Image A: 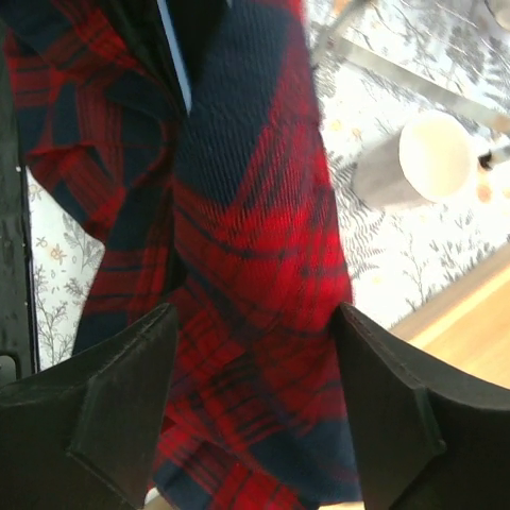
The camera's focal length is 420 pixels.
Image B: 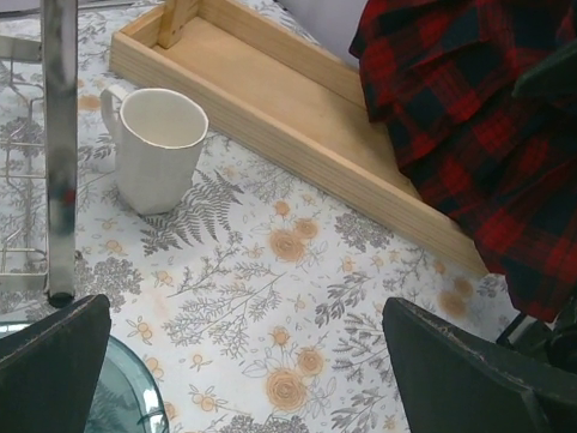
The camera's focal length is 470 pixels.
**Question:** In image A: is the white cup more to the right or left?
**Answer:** right

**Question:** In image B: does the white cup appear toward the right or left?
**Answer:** left

